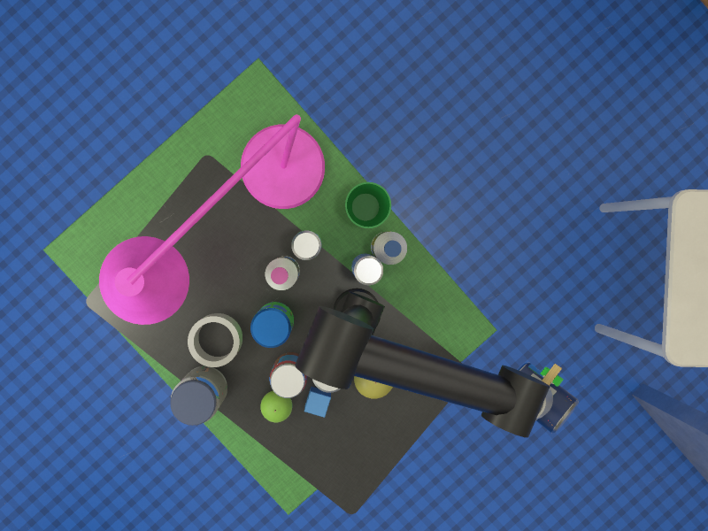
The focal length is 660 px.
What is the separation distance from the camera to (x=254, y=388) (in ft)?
4.34

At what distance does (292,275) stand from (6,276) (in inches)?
49.62

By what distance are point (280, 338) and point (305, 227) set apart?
0.23 metres

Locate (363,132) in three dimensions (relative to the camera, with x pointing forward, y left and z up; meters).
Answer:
(2.042, -0.029, 0.410)

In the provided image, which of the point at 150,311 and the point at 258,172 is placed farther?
the point at 258,172

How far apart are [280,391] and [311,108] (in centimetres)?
108.6

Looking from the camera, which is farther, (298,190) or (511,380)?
(298,190)

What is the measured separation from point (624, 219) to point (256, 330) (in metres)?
1.38

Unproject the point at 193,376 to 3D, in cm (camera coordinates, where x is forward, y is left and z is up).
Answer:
(121.6, 29.5, -20.4)

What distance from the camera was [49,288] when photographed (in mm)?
2030

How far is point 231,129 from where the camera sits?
129.7 cm

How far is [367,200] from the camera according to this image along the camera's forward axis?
131.0 cm

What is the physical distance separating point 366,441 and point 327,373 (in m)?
0.62

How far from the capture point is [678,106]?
2.08m

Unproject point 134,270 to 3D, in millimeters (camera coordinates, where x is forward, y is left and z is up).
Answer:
(921, 306, -7)

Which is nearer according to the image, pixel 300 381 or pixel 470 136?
pixel 300 381

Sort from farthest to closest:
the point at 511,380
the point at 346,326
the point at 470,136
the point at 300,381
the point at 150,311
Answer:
the point at 470,136 → the point at 300,381 → the point at 150,311 → the point at 511,380 → the point at 346,326

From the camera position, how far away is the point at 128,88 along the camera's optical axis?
2008mm

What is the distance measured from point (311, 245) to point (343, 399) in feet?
1.13

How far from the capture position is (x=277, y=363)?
1240 mm

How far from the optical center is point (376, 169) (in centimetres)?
204.9

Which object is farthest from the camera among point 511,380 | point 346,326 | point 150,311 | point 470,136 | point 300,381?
point 470,136

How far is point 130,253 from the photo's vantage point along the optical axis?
960 millimetres
